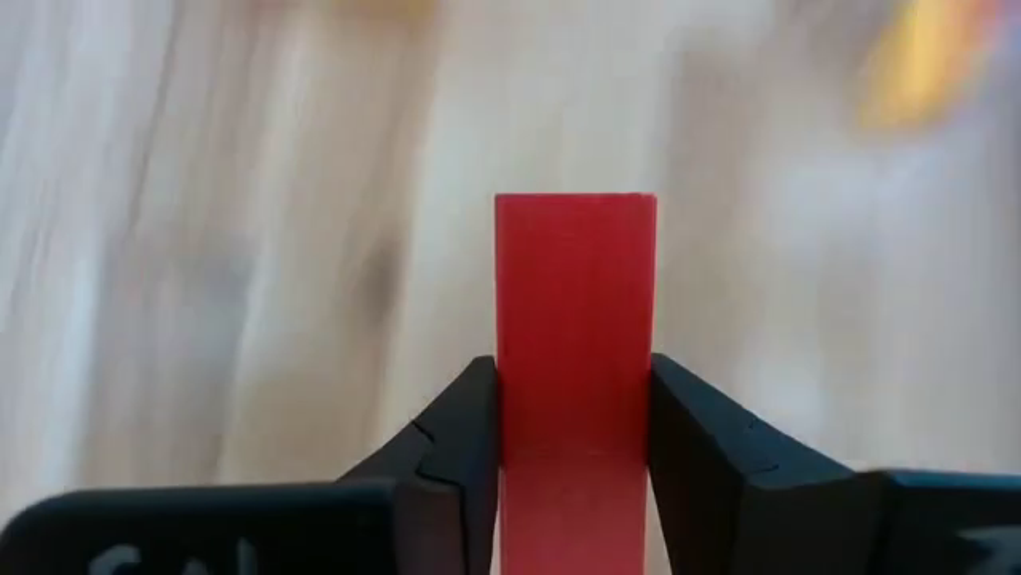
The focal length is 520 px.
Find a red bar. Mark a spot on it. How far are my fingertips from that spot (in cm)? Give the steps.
Where the fingertips would meet: at (563, 383), depth ≈ 11.0 cm
Red bar: at (576, 240), depth ≈ 8.8 cm
Ahead = object depth − fingertip depth = 8.8 − 11.0 = -2.2 cm
Right of the fingertips ≈ 0.0 cm
Down from the fingertips ≈ -2.8 cm
Total distance = √(ahead² + right² + down²) = √((-2.2)² + 0.0² + (-2.8)²) = 3.6 cm
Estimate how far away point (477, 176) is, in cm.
18.3
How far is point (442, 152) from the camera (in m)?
0.18
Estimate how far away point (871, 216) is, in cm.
24.0
